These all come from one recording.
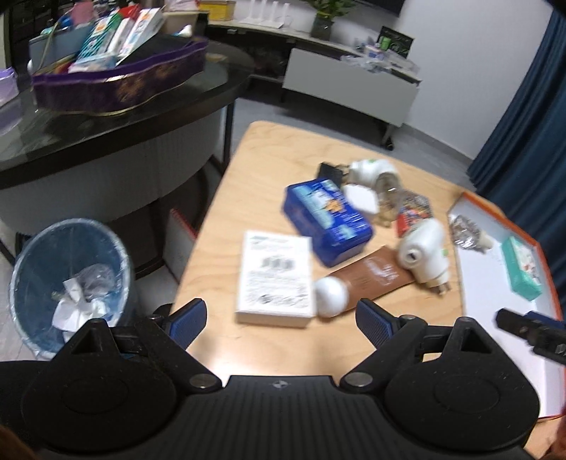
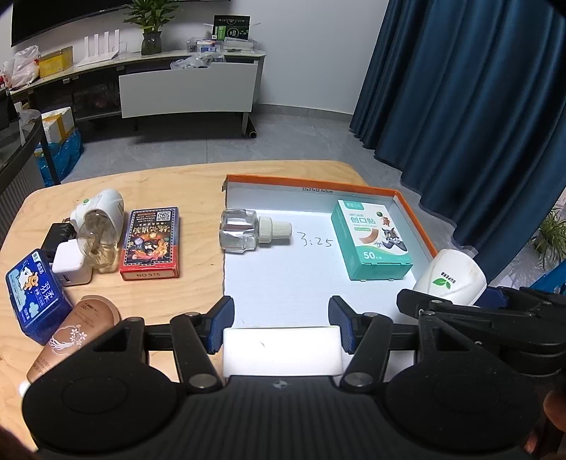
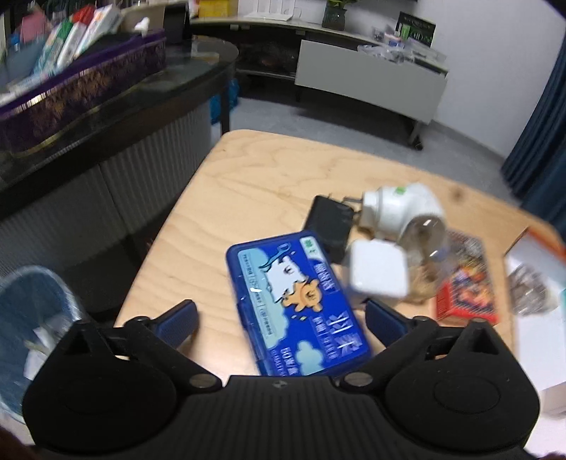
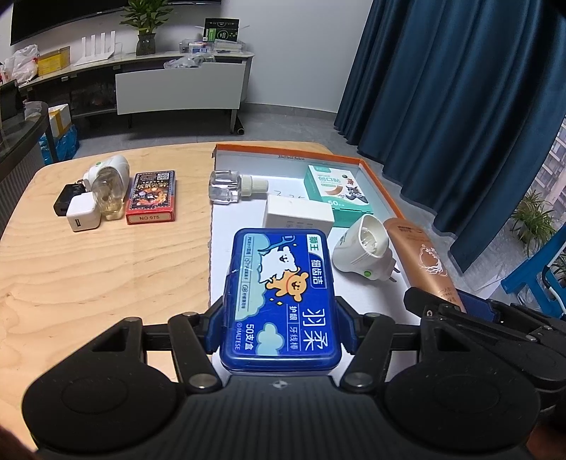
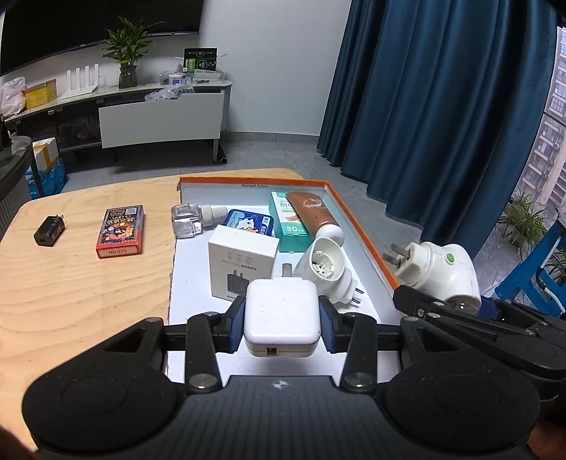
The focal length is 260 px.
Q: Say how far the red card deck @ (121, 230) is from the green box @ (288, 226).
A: about 214 millimetres
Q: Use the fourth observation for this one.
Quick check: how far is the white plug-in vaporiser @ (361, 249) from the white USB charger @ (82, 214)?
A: about 305 millimetres
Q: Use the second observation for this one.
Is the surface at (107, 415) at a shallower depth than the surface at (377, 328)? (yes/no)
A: yes
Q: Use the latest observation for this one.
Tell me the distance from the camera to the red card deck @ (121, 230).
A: about 291 millimetres
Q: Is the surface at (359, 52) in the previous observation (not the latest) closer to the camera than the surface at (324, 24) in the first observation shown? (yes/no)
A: no
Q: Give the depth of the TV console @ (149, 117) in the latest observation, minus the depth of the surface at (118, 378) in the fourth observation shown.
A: 948 millimetres
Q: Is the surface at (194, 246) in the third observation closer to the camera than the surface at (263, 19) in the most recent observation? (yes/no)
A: yes
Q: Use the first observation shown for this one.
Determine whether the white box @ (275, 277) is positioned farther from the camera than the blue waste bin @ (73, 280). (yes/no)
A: no
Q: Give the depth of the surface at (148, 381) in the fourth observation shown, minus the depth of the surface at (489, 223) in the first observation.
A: -295 millimetres
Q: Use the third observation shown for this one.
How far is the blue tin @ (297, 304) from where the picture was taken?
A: about 136 millimetres
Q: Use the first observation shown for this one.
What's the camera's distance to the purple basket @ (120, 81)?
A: about 220 millimetres
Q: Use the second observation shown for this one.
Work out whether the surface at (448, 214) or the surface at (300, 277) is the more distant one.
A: the surface at (448, 214)
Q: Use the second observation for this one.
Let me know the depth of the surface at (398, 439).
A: about 38 millimetres
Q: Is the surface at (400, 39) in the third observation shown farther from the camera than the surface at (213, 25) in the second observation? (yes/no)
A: no
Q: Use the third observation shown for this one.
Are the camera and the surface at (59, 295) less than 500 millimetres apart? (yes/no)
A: yes
